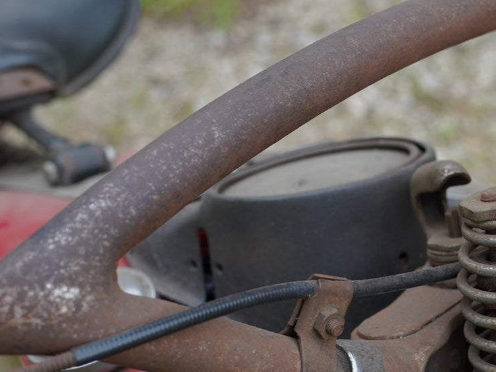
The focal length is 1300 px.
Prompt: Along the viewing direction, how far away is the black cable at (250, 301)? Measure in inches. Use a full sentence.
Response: In this image, the depth of the black cable at (250, 301) is roughly 20.7 inches.

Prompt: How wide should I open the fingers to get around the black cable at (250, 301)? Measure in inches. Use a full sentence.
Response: The breadth of the black cable at (250, 301) is about 0.2 inches.

